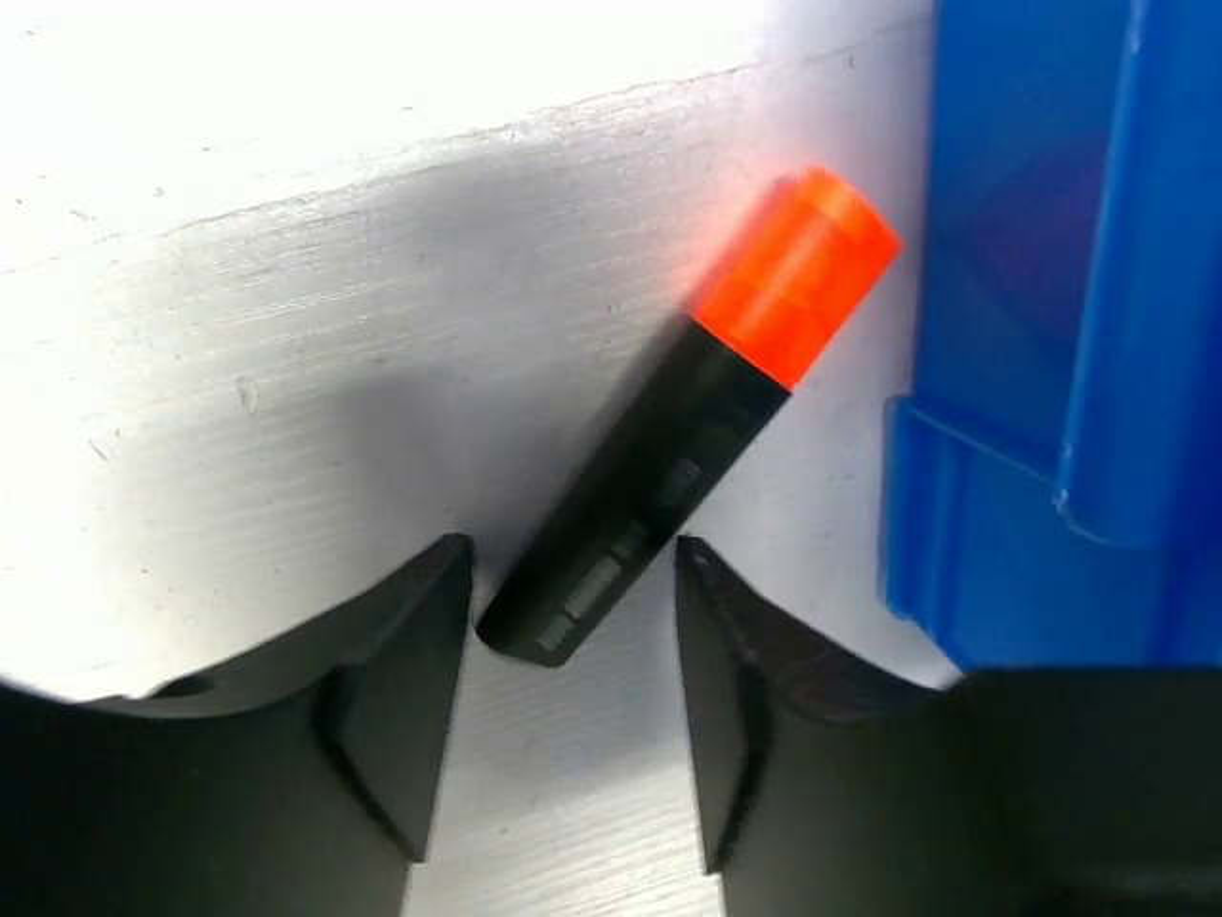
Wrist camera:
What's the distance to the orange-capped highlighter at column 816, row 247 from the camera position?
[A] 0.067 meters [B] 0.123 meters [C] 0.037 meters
B
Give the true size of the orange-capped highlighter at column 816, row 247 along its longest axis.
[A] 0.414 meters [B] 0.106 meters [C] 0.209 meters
B
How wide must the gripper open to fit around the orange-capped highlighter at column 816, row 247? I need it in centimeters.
2.1 centimeters
